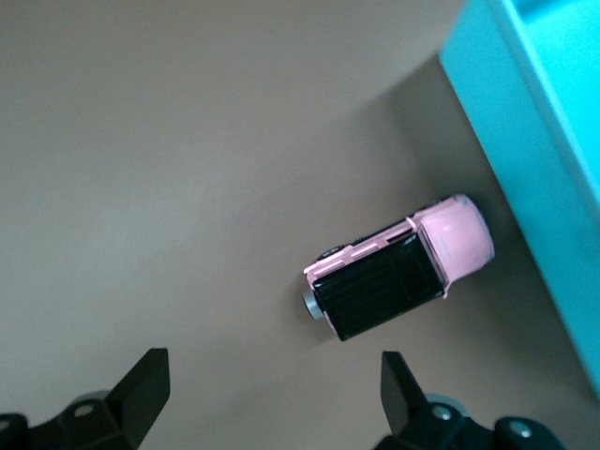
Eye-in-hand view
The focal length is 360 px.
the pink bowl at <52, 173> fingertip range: Pink bowl not visible
